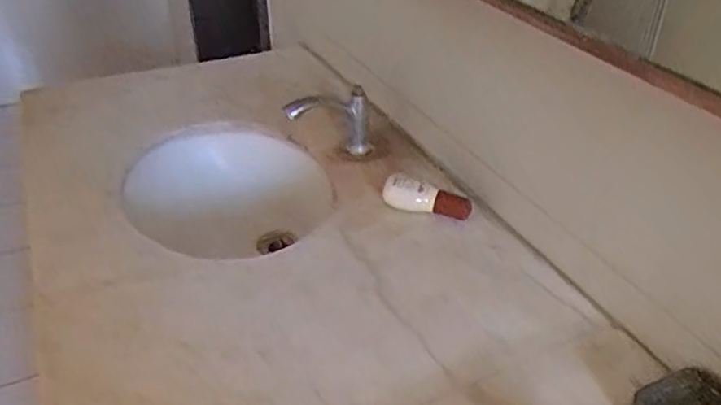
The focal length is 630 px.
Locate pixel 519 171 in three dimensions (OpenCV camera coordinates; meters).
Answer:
(0.285, -0.056, 1.127)

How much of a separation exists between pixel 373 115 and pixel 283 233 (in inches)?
11.00

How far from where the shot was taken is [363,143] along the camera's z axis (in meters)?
1.11

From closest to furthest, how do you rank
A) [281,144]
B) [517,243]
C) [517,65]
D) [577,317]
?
1. [577,317]
2. [517,243]
3. [517,65]
4. [281,144]

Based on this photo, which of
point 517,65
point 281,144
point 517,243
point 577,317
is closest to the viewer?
point 577,317

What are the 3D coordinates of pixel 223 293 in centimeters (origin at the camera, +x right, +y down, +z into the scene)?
(-16.1, 10.6, 73.8)

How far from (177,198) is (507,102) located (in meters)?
0.60

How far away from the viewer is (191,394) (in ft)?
2.07

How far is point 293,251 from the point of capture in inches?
32.34

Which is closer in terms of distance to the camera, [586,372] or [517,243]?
[586,372]

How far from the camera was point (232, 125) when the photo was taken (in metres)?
1.13

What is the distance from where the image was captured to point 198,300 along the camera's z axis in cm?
72.6

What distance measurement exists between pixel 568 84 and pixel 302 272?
530mm

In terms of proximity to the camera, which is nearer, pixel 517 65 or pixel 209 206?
pixel 517 65

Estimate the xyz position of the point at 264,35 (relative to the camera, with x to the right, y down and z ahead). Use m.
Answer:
(-0.320, -0.560, 2.109)

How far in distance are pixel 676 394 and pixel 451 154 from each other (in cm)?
62.2

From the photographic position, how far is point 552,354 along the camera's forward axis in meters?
0.67

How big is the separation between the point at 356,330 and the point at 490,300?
16.1 cm

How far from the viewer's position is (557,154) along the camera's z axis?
1074 millimetres

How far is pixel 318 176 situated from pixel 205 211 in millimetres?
213

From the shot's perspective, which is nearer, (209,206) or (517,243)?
(517,243)

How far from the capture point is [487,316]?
2.332 feet

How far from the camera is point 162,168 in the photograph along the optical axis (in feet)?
3.64
